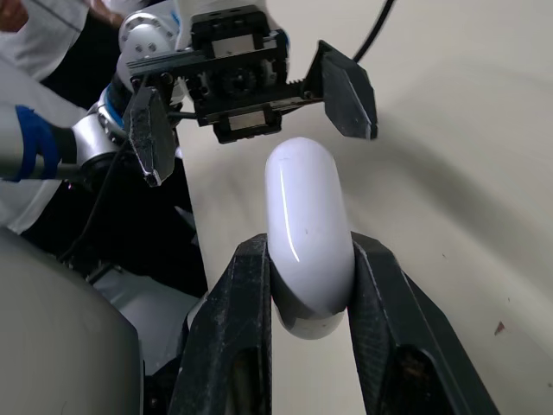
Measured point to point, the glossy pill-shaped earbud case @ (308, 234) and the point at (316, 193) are 0.012 m apart.
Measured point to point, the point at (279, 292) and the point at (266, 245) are 0.012 m apart.
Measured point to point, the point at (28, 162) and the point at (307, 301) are 0.351 m apart.
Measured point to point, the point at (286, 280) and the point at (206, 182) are 0.324 m apart.
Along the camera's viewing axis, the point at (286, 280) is 0.074 m out.
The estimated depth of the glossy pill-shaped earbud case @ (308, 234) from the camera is 0.075 m.
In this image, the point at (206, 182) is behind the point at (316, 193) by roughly 0.301 m.
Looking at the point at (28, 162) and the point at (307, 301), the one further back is the point at (28, 162).
